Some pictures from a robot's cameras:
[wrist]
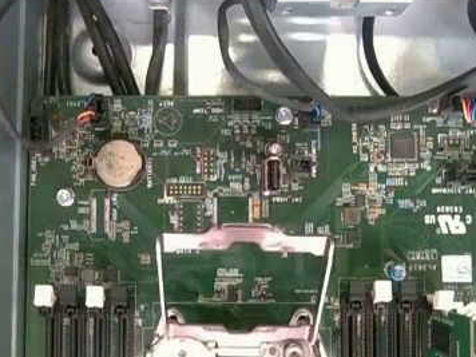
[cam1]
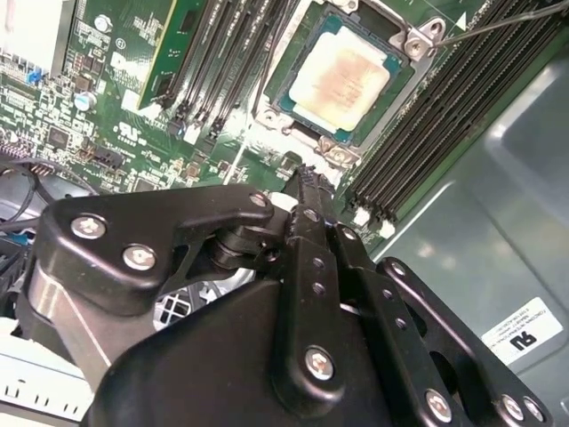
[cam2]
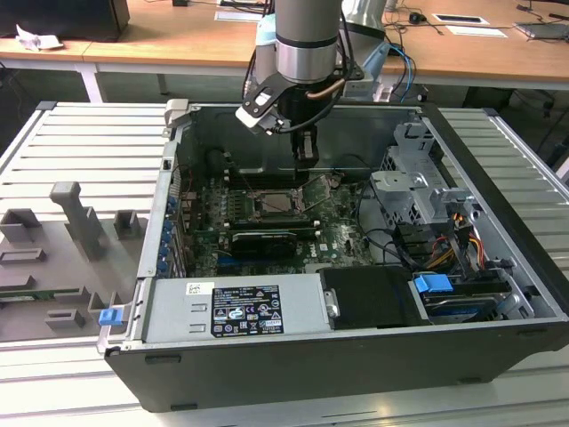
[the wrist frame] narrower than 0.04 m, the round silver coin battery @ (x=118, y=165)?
yep

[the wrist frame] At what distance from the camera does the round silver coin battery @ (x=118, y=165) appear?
0.224 m

